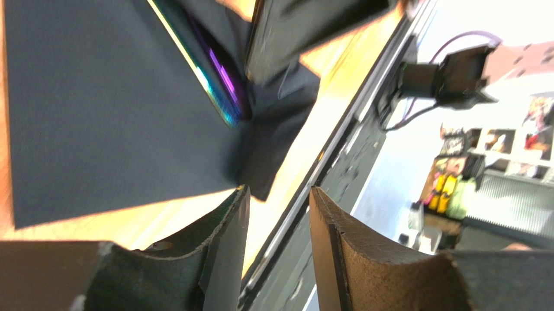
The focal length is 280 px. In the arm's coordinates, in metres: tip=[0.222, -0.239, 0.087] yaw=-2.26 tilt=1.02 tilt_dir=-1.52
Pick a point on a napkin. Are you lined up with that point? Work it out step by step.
Napkin: at (98, 97)
Where the gripper would land if lowered vertically: (190, 164)
Gap right in the picture ~ -0.054 m
Gap up in the picture ~ 0.049 m
Picture right, in the arm's axes = (cos(yaw), sin(yaw)) = (cos(-2.26), sin(-2.26)) = (-0.636, -0.772)
Picture up, in the arm's axes = (-sin(yaw), cos(yaw)) = (0.772, -0.636)
Move = gap right * picture right + gap up * picture up = -0.054 * (-0.636, -0.772) + 0.049 * (0.772, -0.636) = (0.072, 0.011) m
New position = tip + move = (0.222, -0.239) + (0.072, 0.011) = (0.294, -0.228) m
Distance to move = sqrt(0.072**2 + 0.011**2) = 0.073 m
Lined up (within 0.02 m)? 0.073 >= 0.02, so no
